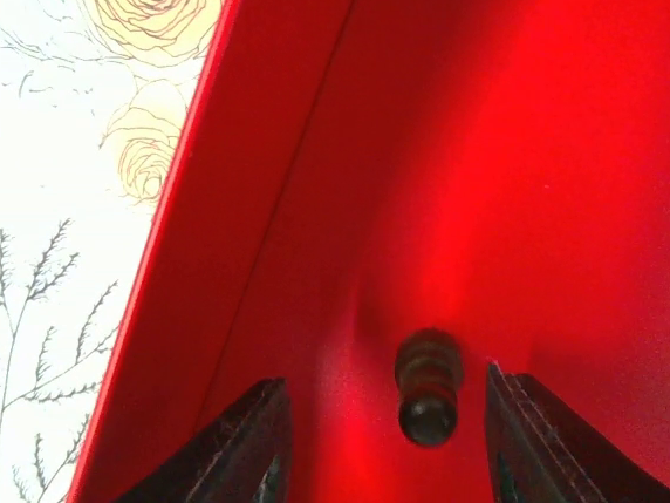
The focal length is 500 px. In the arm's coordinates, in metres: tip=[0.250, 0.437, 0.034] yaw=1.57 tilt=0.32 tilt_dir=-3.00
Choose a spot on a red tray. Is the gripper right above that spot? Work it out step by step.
Red tray: at (532, 144)
Going straight down, the gripper lands at: (397, 405)
Error right in the picture: about 0.028 m
Error up in the picture: about 0.049 m
Picture right, in the arm's axes = (cos(yaw), sin(yaw)) = (cos(1.57), sin(1.57)) = (0.001, 1.000)
Picture up, in the arm's axes = (-sin(yaw), cos(yaw)) = (-1.000, 0.001)
Move = error right * picture right + error up * picture up = 0.028 * (0.001, 1.000) + 0.049 * (-1.000, 0.001) = (-0.049, 0.028) m
Target = tip + move = (0.250, 0.437) + (-0.049, 0.028) = (0.201, 0.465) m
Distance to move = sqrt((-0.049)^2 + 0.028^2) = 0.056 m
Lined up (within 0.02 m)? 0.056 >= 0.02, so no
